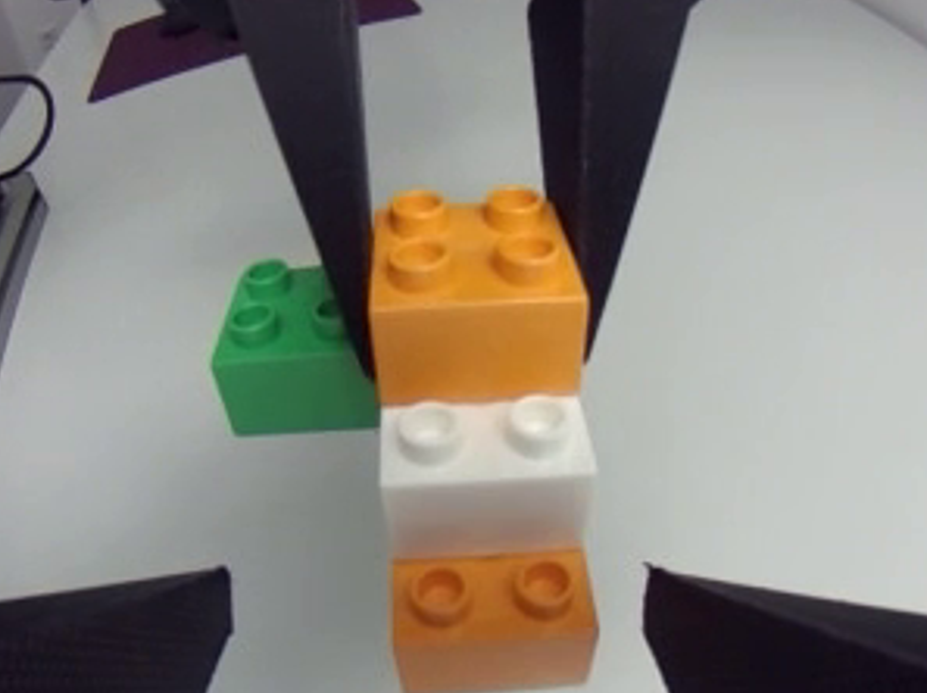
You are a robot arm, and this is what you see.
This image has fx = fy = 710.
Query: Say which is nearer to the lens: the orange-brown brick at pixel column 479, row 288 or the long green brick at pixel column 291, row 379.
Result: the orange-brown brick
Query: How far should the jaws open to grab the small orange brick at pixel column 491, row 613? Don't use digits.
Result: three centimetres
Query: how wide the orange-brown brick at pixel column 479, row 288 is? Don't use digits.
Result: three centimetres
